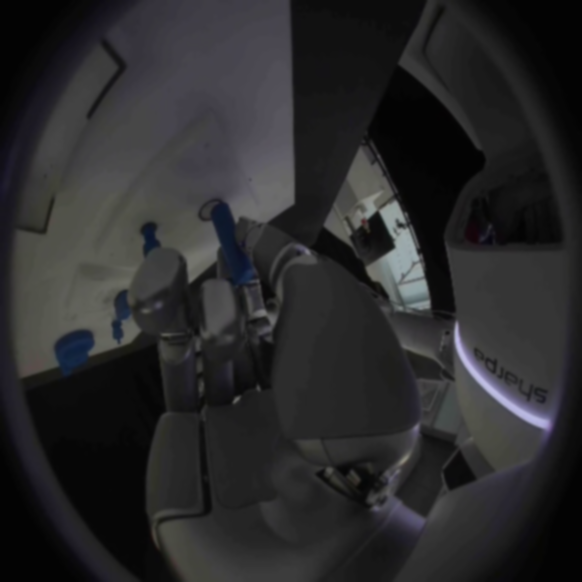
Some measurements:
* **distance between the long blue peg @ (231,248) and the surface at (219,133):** 0.066 meters
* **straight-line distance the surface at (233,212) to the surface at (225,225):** 0.026 meters
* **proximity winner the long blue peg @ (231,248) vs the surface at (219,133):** The surface at (219,133)
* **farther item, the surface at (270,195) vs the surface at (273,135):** The surface at (270,195)
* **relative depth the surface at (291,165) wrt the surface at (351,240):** -1.327 meters
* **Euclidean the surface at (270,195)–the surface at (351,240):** 1.485 meters
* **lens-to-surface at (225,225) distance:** 0.119 meters
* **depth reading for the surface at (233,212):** 0.138 meters
